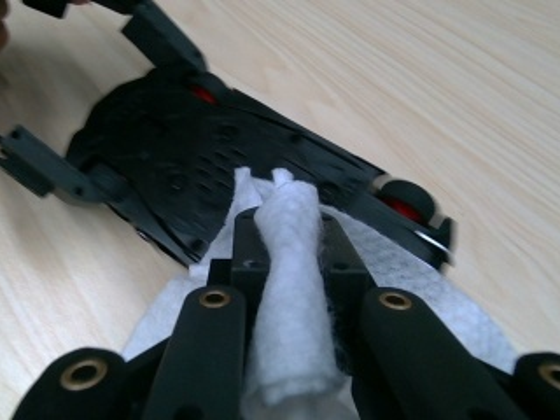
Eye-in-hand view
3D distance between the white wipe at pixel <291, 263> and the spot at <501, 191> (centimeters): 14.6
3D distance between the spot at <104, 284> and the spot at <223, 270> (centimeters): 8.0
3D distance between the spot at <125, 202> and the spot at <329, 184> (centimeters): 7.2
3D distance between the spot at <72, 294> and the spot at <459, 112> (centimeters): 20.6
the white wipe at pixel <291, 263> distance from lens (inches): 3.1
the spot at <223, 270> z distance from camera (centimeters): 8.2
